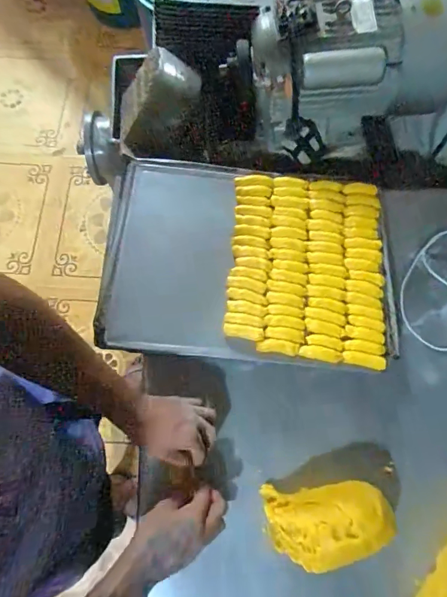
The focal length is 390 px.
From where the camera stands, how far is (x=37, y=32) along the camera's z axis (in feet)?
5.531

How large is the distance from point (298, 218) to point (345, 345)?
0.752 ft

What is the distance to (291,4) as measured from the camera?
60.8 centimetres

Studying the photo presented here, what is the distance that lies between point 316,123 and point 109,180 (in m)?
0.509

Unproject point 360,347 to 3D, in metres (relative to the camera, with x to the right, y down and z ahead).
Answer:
(0.217, 0.074, 0.623)

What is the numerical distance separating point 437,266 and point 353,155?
28.4 centimetres

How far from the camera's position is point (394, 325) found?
668 mm

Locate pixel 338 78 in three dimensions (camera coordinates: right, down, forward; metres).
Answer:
(0.202, -0.387, 0.648)

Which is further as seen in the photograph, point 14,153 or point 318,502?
point 14,153

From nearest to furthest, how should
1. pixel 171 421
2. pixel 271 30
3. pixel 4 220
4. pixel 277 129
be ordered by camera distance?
pixel 171 421 < pixel 271 30 < pixel 277 129 < pixel 4 220

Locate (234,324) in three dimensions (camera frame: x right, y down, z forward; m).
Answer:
(0.018, 0.038, 0.622)

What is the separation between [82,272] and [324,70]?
1.138m

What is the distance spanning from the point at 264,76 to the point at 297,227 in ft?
0.891

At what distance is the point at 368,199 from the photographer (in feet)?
2.238

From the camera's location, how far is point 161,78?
0.705m

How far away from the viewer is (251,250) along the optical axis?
0.657 meters

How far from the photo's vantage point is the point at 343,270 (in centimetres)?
65.6

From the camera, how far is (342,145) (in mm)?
793

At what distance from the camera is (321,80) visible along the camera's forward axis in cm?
65.2

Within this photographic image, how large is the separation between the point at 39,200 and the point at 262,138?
1.149 m

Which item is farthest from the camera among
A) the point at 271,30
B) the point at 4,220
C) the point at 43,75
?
the point at 43,75

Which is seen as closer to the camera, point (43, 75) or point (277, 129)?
point (277, 129)
